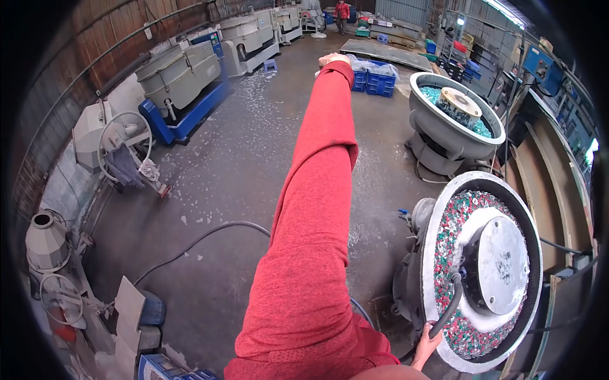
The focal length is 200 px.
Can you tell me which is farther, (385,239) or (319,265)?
(385,239)

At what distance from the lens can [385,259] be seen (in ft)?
4.625

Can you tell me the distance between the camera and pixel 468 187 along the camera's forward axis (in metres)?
0.720

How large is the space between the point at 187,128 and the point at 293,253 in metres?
2.972

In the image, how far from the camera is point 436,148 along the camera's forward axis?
1507mm

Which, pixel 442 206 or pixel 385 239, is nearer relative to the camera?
pixel 442 206

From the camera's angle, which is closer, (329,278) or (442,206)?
(329,278)

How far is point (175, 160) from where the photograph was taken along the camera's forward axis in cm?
216.5

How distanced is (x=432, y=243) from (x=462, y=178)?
0.392 m

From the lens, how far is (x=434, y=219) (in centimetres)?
61.8

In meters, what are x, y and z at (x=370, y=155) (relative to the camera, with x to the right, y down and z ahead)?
(0.636, -0.392, 1.924)

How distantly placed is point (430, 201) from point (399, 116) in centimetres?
187.4

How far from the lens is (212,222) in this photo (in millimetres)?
1643

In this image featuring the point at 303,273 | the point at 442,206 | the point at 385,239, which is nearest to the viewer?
the point at 303,273

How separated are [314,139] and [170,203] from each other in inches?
85.15

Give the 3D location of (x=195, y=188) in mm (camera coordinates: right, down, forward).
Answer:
(-1234, -58, 1862)

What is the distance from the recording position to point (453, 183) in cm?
69.0

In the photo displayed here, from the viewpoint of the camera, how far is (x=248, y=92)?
9.576 ft

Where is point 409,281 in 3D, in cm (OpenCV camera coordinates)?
(42.4, 37.1, 68.2)

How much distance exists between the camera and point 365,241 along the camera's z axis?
150.5 cm

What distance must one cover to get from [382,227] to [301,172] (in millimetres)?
1498

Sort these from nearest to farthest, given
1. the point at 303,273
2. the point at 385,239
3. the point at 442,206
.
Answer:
the point at 303,273
the point at 442,206
the point at 385,239

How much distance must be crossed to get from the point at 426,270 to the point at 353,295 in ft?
2.950
